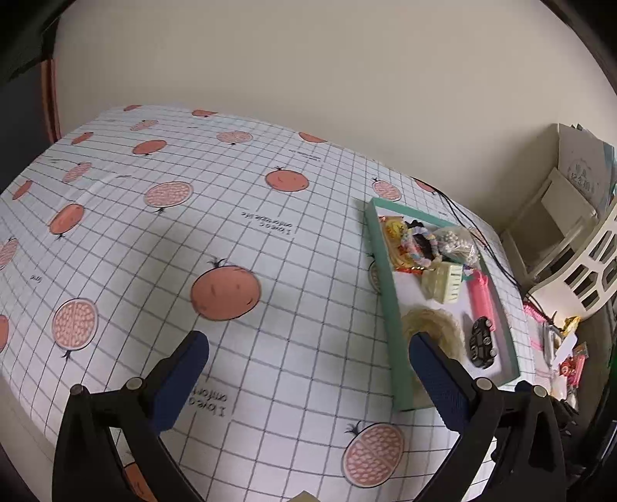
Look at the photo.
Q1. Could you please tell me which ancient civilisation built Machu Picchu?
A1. Machu Picchu was built by the Inca civilisation.

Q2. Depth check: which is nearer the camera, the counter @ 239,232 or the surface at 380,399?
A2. surface at 380,399

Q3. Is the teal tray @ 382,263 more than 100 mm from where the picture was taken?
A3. yes

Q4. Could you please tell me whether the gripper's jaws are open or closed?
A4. They are open.

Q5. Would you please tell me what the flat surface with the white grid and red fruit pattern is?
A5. It is a table covered with a patterned tablecloth.

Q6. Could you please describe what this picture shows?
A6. An open robotic gripper is above a table with a white grid cloth printed with red fruit, and a green-rimmed tray of assorted small items sits on the right near a white chair.

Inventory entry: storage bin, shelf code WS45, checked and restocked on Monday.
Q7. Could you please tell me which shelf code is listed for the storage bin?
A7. WS45

